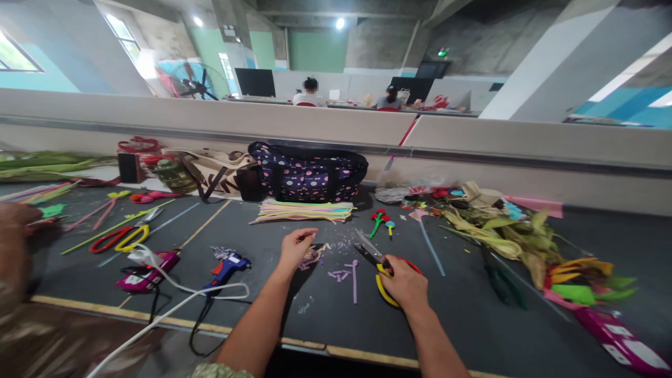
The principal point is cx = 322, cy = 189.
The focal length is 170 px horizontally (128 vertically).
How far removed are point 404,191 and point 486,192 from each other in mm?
267

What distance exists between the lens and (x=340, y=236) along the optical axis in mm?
515

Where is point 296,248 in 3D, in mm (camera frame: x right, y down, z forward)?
(-57, 174, 368)

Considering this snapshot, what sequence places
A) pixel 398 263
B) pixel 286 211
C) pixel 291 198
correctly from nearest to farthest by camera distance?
pixel 398 263 → pixel 286 211 → pixel 291 198

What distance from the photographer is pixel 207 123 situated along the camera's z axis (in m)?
0.559

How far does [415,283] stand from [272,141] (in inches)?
27.25

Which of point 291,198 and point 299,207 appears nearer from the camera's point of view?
point 299,207

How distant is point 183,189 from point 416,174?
3.161 feet

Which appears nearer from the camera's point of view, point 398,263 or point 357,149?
point 398,263

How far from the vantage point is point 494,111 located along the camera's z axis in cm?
177.3

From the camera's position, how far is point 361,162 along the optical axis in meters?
0.540

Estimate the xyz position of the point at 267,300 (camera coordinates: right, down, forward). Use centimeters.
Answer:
(-10.2, 27.3, 30.6)

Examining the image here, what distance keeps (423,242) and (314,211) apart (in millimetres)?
364

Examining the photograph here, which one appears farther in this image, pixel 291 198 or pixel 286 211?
pixel 291 198

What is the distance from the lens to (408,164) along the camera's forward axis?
0.632m

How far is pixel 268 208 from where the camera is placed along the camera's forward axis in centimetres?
55.8

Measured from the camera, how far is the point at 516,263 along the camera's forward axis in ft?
1.552

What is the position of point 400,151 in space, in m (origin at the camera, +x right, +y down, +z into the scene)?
(0.259, -0.167, 0.553)

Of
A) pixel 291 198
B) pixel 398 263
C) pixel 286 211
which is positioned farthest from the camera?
pixel 291 198

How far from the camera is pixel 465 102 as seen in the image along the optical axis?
9.220 ft

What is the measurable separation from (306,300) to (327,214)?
0.960ft

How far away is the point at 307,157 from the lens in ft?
1.807

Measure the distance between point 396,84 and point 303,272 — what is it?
3.846 m
